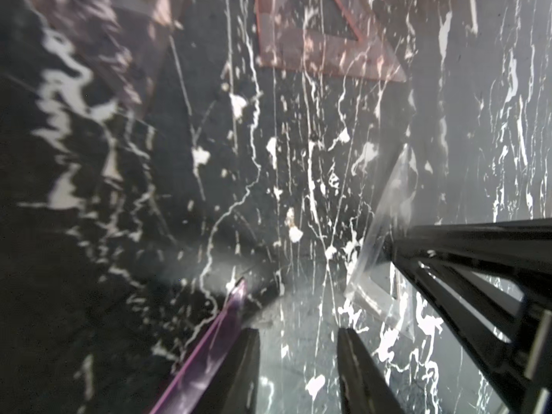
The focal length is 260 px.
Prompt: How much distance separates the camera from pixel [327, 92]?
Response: 111 millimeters.

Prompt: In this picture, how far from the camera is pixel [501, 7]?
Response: 188 millimeters.

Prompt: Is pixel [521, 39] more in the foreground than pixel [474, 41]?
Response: No.

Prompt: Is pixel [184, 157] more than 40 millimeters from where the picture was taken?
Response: Yes.

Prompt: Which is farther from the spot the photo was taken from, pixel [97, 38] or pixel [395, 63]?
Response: Pixel [395, 63].

